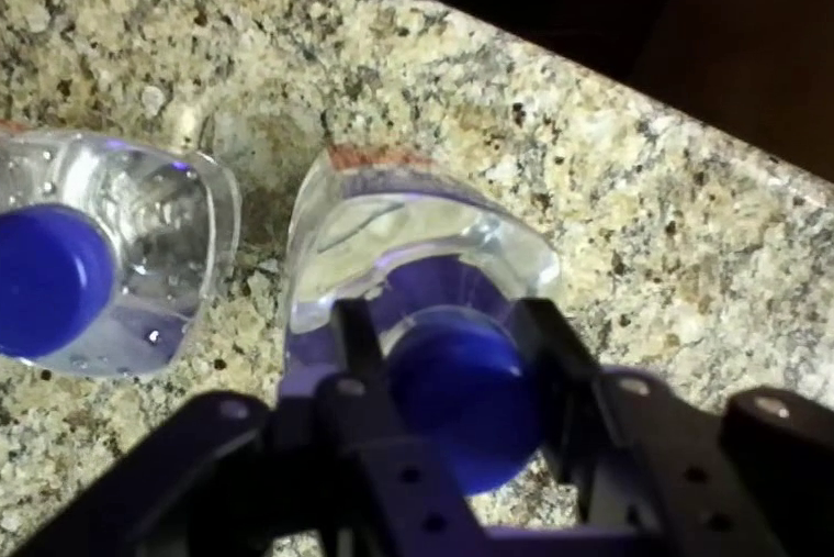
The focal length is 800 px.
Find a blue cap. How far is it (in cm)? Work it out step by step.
Position in the image: (463, 404)
Edges: (410, 326), (527, 461)
Span in the image = √((527 - 410)² + (461 - 326)²) = 179 px
True span ≈ 3.4 cm
Distance from the camera = focal length · true span / span in the image = 800 · 3.4 / 179 = 15.2 cm
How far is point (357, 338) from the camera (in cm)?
14.9
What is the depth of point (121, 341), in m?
0.20
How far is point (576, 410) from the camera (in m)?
0.14
